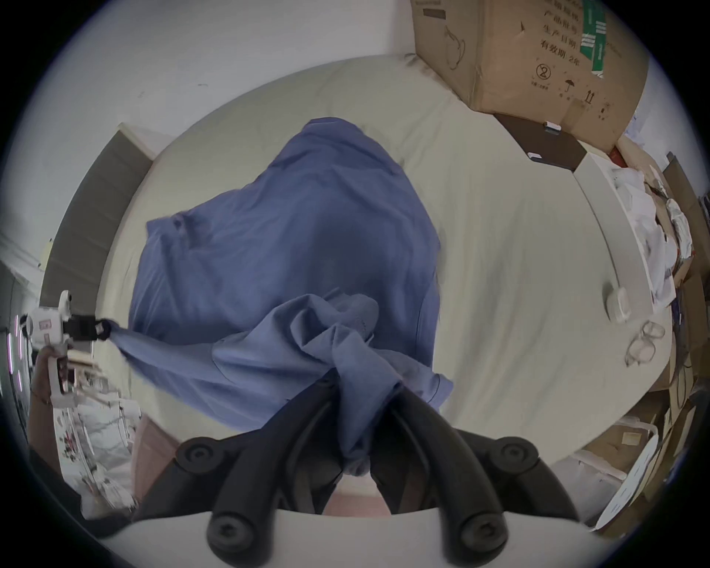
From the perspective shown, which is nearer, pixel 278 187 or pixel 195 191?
pixel 278 187

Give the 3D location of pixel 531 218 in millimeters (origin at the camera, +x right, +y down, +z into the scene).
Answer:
(234, -88, 205)

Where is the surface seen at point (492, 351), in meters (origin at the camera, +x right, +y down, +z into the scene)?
(0.140, 0.068, 0.177)

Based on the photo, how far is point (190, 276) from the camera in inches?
10.76

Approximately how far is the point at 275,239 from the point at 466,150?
12.26 inches

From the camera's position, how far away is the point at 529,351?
6.56 inches

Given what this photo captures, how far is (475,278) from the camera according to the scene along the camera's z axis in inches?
7.91

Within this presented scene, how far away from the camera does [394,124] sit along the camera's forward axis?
294mm

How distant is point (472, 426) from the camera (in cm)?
15.9

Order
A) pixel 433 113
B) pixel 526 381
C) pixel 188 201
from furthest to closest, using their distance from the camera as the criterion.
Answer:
pixel 188 201
pixel 433 113
pixel 526 381

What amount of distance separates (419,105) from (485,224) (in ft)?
0.996

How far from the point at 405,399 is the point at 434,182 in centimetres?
26.1

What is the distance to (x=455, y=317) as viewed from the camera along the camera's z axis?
195 mm

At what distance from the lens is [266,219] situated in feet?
0.851

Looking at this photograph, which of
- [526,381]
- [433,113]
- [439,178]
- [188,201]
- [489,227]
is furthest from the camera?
[188,201]

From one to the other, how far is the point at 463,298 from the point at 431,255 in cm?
5.7

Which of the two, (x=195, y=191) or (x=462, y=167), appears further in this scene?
(x=195, y=191)

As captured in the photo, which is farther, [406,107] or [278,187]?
[406,107]

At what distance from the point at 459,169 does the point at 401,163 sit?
0.275 ft

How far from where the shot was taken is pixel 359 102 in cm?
33.9

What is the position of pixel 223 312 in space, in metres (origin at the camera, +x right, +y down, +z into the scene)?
(-0.176, 0.038, 0.246)

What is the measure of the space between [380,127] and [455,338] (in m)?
0.348

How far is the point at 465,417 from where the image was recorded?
16.3 centimetres
